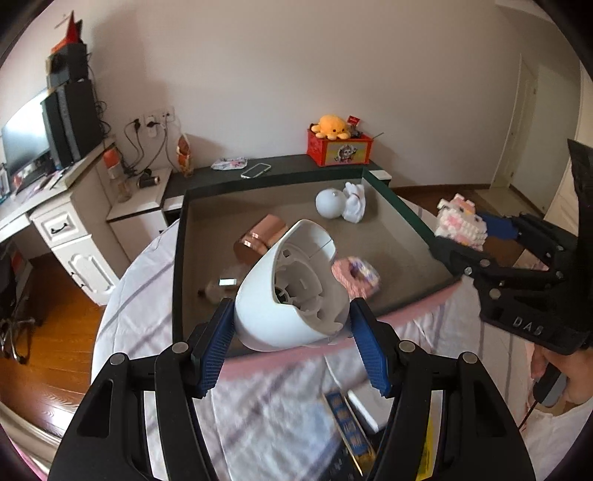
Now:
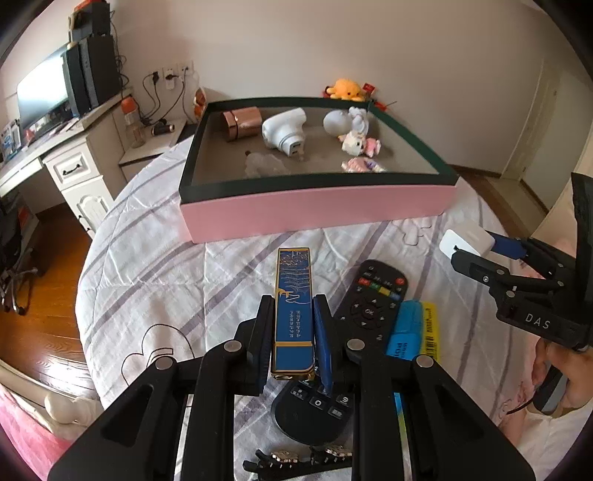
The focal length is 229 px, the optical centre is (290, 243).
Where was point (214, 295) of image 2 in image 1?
[229, 437]
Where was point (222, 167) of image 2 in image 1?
[211, 281]
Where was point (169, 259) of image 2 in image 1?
hidden
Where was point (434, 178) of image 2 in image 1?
[440, 287]
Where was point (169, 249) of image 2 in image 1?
hidden
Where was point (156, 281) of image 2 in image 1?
hidden
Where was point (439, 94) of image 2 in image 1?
[423, 116]
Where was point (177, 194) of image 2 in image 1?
[168, 318]
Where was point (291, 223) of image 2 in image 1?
[292, 363]
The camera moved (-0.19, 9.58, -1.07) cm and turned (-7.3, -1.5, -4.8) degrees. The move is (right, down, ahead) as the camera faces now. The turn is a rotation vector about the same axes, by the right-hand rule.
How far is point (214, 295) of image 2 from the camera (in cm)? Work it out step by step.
Match in image 1: (229, 437)
Lens distortion: too large to triangulate
Depth ≈ 16.0 cm
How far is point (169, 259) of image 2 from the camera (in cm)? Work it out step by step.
Match in image 1: hidden, so can't triangulate
Depth ≈ 17.5 cm
